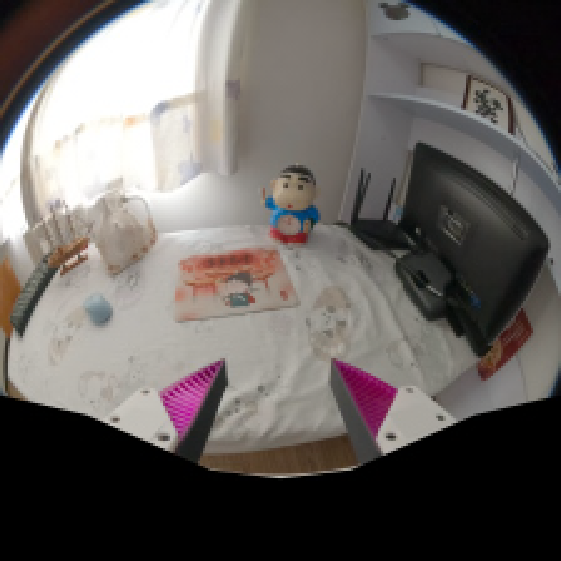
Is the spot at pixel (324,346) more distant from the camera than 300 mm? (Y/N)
Y

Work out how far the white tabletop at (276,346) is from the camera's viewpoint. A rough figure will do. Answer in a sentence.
The distance from the camera to the white tabletop at (276,346) is 39 cm.

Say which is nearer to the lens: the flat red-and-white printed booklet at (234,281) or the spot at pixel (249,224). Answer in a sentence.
The flat red-and-white printed booklet at (234,281) and the spot at pixel (249,224) differ in depth, and the closer of them is the flat red-and-white printed booklet at (234,281).

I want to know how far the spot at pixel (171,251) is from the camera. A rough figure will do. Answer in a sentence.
Along the camera's viewing axis, the spot at pixel (171,251) is 55 cm out.

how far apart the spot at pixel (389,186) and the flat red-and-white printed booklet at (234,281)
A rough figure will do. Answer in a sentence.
The direct distance between the spot at pixel (389,186) and the flat red-and-white printed booklet at (234,281) works out to 84 cm.

